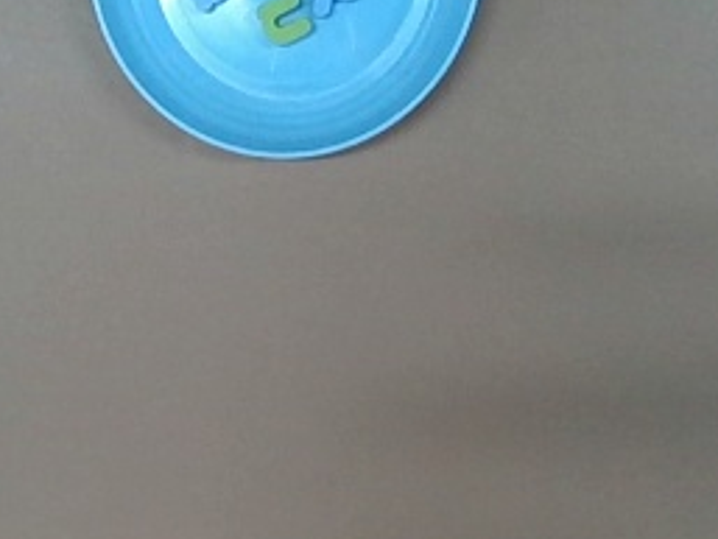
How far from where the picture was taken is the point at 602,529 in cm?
63.9

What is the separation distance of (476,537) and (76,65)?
1.154 feet

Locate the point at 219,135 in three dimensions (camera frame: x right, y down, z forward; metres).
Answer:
(-0.074, -0.070, 0.575)

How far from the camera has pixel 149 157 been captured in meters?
0.595

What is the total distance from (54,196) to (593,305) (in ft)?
1.005

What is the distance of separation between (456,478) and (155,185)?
24.1 cm

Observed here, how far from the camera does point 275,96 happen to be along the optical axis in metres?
0.586

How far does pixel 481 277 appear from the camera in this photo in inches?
24.11

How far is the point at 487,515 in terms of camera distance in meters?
0.634

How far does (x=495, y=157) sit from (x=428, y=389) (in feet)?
0.441

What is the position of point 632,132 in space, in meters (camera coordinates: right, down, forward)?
(0.146, -0.072, 0.604)

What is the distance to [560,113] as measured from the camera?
23.64 inches

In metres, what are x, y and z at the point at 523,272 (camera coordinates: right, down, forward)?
(0.091, 0.003, 0.613)

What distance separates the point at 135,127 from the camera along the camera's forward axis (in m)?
0.592

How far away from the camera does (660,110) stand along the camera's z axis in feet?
1.976

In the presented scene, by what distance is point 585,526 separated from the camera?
63.8cm

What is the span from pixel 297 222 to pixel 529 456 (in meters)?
0.191

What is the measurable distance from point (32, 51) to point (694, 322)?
0.394 m
